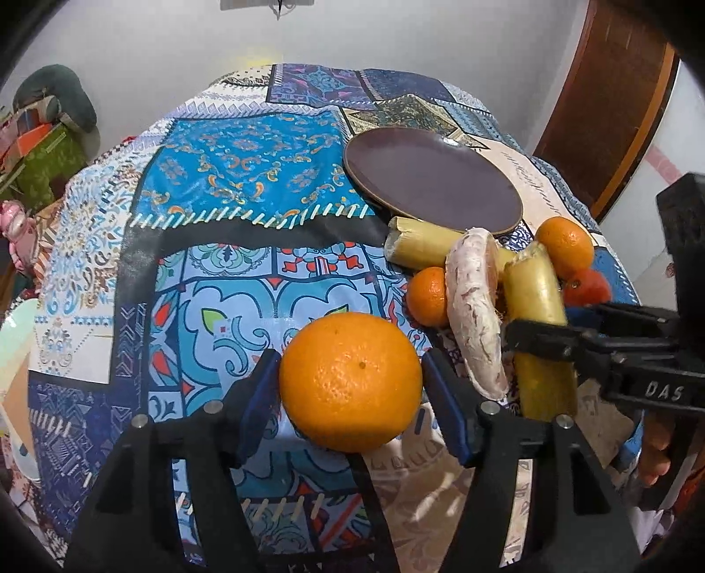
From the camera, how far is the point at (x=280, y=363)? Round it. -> 11 centimeters.
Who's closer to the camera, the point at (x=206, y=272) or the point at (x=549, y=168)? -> The point at (x=206, y=272).
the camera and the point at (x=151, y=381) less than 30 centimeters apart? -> Yes.
